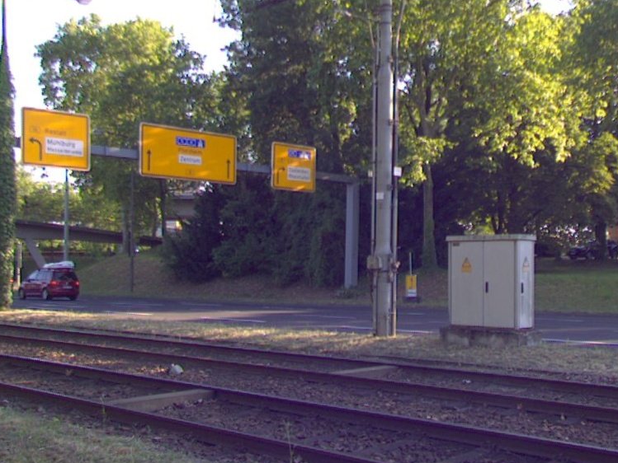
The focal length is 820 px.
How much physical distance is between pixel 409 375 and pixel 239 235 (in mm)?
42632

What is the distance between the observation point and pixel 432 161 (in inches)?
1613

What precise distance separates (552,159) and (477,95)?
6871 mm

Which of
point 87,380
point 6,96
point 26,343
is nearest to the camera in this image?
point 87,380

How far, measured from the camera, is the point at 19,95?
95.4 feet

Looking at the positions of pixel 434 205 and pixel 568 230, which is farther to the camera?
pixel 434 205

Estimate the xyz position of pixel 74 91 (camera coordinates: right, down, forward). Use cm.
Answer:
(-1896, -1110, 6919)

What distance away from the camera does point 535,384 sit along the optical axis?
33.6 feet

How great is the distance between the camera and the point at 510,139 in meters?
42.0

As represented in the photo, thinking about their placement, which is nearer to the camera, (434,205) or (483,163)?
(483,163)

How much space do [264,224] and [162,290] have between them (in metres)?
8.77

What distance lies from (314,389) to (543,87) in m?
26.5

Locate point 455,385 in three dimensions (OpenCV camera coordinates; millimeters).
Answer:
(1959, 1986, 10773)

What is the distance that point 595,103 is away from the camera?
1212 inches

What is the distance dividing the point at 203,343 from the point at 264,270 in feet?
99.6

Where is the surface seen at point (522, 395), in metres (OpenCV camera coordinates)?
(2.61, 1.95, 9.82)

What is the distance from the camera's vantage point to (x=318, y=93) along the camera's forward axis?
140 ft

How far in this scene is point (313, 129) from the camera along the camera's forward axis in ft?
155

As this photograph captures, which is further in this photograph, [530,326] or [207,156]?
[207,156]

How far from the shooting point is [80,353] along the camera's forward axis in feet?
50.8

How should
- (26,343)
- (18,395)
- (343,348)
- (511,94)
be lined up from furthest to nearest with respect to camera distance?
1. (511,94)
2. (26,343)
3. (343,348)
4. (18,395)

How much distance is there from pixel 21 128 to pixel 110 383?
20488mm

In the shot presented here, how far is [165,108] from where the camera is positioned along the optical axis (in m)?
48.6
